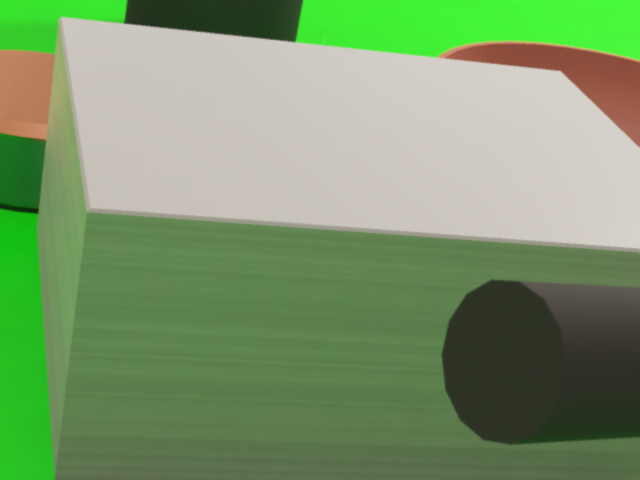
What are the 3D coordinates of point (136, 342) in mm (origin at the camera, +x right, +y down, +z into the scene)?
(-46, 26, 355)

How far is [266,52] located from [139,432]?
155 millimetres

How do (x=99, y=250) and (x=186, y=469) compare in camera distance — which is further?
(x=186, y=469)

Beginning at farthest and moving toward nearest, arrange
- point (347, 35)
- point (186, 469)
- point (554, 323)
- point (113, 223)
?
point (347, 35), point (186, 469), point (113, 223), point (554, 323)

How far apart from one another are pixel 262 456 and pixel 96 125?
0.330ft

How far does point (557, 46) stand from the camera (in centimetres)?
66.5

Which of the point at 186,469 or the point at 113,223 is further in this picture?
the point at 186,469

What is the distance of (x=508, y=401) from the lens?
18.5 cm

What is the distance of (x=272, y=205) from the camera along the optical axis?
35.7cm

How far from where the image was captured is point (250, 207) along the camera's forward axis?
35.3 centimetres

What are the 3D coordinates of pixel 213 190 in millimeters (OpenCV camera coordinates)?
(-27, -13, 359)

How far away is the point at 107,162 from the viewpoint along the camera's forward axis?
0.363m

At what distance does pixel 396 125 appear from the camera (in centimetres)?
42.7

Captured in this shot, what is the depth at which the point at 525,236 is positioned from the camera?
0.368 meters

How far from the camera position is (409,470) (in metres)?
0.391

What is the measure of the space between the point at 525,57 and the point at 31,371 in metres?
0.330

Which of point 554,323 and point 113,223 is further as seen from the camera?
point 113,223

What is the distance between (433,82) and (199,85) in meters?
0.087

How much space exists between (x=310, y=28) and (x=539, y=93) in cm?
31.8

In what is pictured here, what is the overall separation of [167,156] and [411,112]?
0.098 meters

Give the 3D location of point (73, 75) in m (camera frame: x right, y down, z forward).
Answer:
(-0.073, -0.049, 0.416)

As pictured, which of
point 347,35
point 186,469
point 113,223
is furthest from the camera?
point 347,35

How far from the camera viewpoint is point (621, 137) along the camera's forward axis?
456 mm
